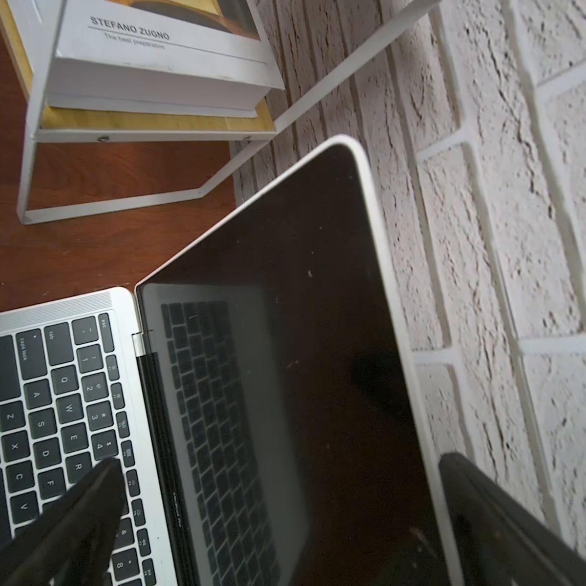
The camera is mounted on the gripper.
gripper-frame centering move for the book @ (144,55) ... left by 85 mm, up by 116 mm
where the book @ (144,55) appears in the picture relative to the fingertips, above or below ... above
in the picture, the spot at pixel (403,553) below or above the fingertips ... below
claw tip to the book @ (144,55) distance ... 222 mm
